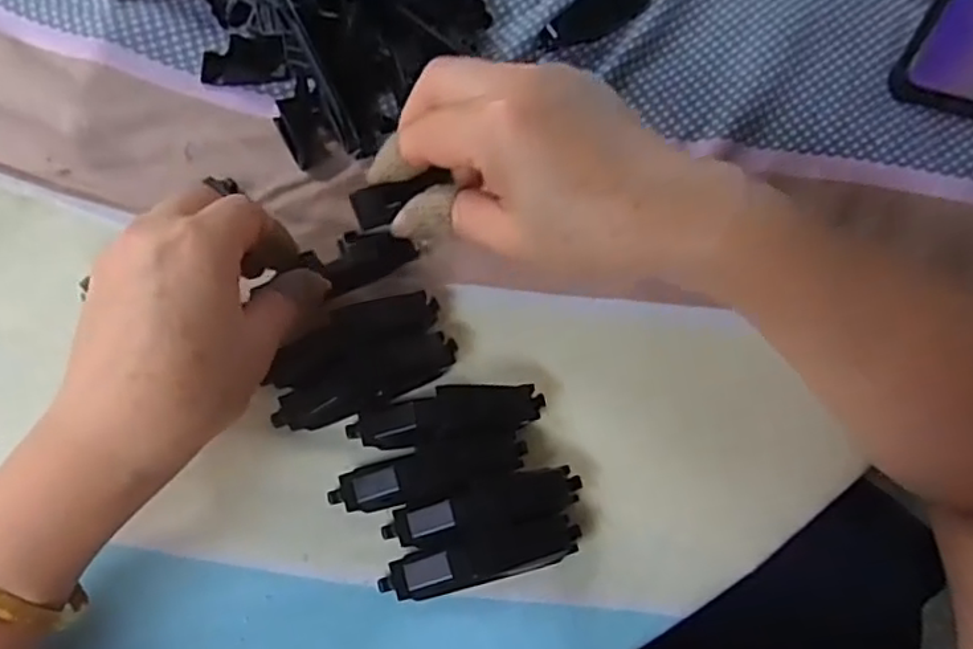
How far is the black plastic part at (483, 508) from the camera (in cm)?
30.7
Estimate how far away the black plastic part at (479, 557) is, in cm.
30.4
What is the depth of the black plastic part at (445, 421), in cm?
31.2
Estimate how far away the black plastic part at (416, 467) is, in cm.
30.8
